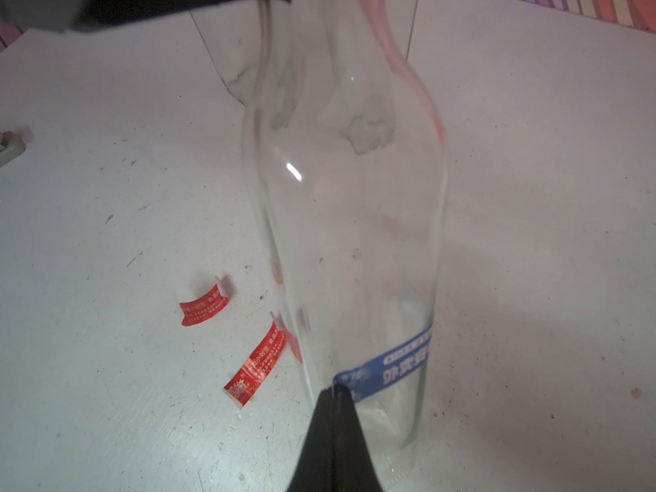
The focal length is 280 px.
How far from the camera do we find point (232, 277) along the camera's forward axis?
0.836ft

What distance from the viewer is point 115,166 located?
1.027 ft

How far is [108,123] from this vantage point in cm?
33.7

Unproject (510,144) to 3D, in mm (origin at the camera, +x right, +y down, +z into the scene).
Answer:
(189, -98, 278)

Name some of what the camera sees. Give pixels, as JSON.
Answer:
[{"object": "clear glass bottle", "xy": [349, 221]}, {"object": "blue label", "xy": [404, 355]}]

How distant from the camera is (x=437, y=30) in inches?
13.66

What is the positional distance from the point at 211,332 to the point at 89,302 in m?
0.122

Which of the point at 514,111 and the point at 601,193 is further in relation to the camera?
the point at 514,111

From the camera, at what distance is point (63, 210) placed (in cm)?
29.8

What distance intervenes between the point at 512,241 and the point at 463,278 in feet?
0.190

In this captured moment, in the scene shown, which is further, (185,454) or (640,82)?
(640,82)

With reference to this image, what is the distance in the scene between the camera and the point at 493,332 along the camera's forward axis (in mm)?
218

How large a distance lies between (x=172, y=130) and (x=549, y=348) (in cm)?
42.1

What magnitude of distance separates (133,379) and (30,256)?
0.172 metres

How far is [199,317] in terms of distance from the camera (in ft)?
0.795

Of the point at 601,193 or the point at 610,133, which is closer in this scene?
the point at 601,193

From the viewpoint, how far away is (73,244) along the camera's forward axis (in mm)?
283

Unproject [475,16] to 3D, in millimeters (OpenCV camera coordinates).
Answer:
(192, -277, 350)
